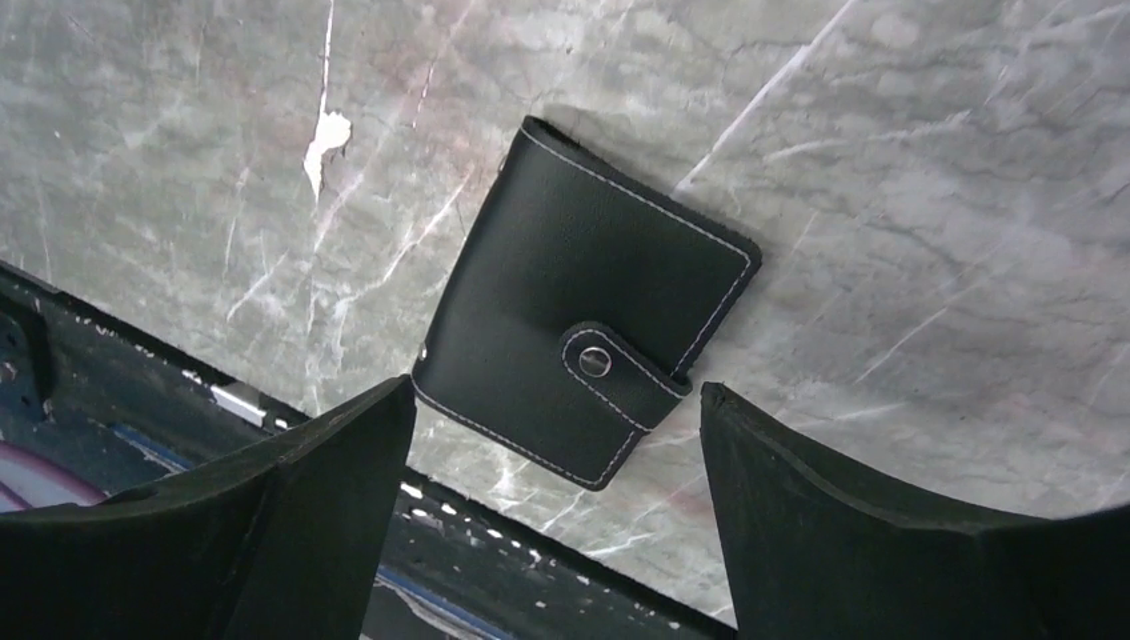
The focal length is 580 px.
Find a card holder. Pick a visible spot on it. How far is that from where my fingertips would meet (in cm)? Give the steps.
Where the fingertips would meet: at (553, 390), depth ≈ 14.9 cm
Card holder: at (598, 280), depth ≈ 16.9 cm
Ahead = object depth − fingertip depth = 16.9 − 14.9 = 2.0 cm
Right of the fingertips ≈ 1.3 cm
Down from the fingertips ≈ -2.9 cm
Straight-line distance = √(ahead² + right² + down²) = √(2.0² + 1.3² + (-2.9)²) = 3.8 cm
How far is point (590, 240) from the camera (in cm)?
16.5
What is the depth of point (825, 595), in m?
0.072
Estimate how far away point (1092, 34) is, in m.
0.124
